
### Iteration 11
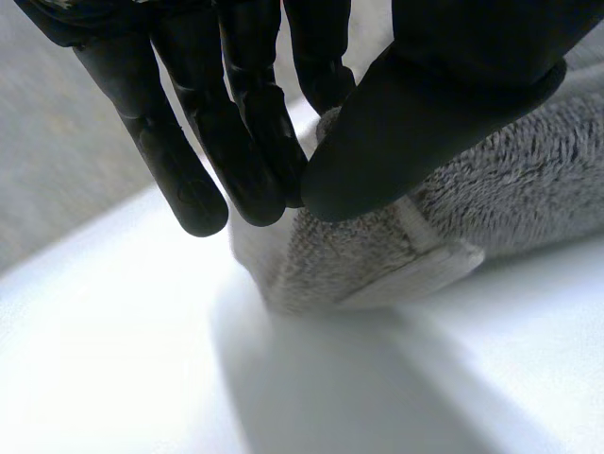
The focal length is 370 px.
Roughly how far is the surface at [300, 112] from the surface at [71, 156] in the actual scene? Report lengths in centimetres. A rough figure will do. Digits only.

37

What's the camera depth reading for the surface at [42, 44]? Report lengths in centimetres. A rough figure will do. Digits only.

51


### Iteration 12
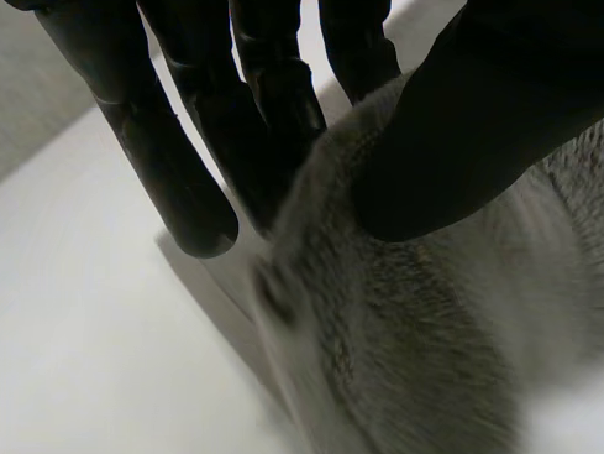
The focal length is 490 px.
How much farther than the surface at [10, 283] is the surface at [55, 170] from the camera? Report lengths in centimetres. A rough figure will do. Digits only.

8


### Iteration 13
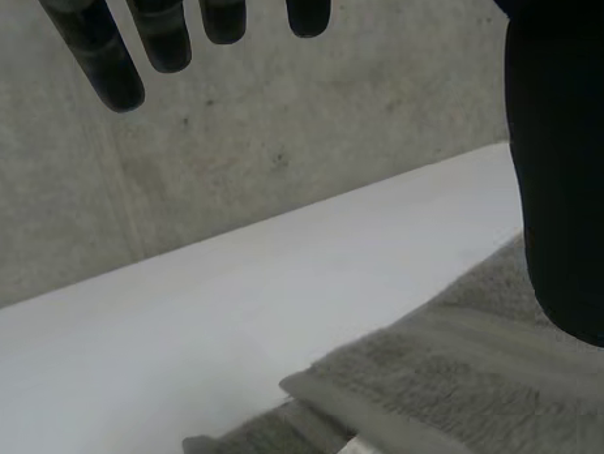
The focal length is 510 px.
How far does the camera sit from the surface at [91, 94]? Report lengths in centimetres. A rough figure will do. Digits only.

59

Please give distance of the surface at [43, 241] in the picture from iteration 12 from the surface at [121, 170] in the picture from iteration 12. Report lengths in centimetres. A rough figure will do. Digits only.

9

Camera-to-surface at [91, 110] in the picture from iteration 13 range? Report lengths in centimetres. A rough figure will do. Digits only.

59

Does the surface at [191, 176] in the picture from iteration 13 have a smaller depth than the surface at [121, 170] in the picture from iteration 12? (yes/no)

No

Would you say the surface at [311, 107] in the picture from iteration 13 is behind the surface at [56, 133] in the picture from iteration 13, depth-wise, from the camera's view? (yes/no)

Yes

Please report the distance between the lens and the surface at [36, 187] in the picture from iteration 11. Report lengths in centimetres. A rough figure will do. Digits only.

57

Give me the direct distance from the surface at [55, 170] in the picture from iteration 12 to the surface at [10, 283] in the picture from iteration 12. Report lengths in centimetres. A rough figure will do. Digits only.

13

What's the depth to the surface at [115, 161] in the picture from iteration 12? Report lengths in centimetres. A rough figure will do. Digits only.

47

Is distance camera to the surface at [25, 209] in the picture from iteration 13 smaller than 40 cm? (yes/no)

No

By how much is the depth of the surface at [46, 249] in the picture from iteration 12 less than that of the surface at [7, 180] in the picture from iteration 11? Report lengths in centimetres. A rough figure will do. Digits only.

11

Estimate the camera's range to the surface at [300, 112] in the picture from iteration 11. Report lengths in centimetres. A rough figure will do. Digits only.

61

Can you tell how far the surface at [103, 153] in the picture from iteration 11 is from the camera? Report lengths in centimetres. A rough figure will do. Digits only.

59

